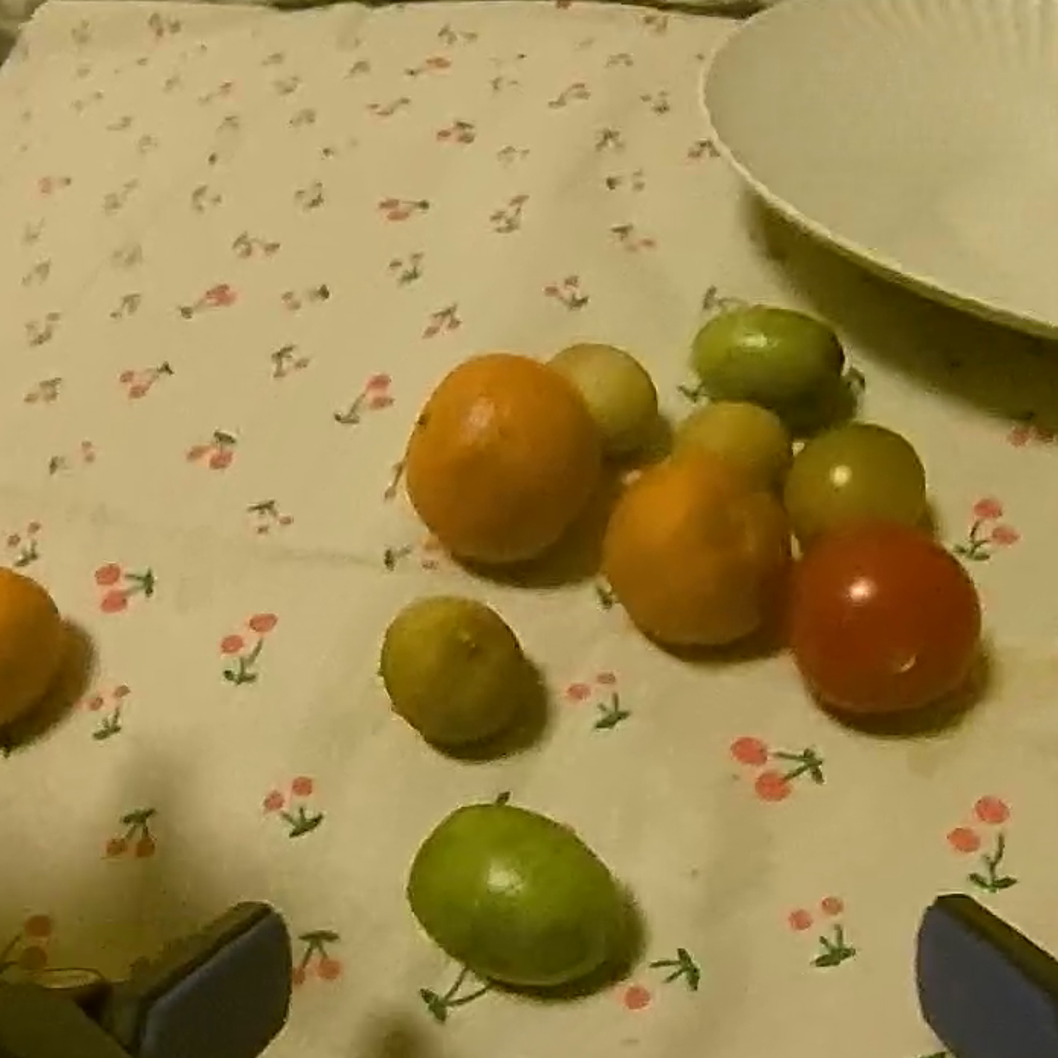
Measuring how far the red tomato at 883,617 is from the big orange at 503,452, with the tape's end hooked on the red tomato at 883,617, which way does the tape run across the photo: left or right?
=> Left
To avoid crossing, the arm entering from the image's right edge should take which object, the red tomato at 883,617 or the big orange at 503,452?
=> The red tomato
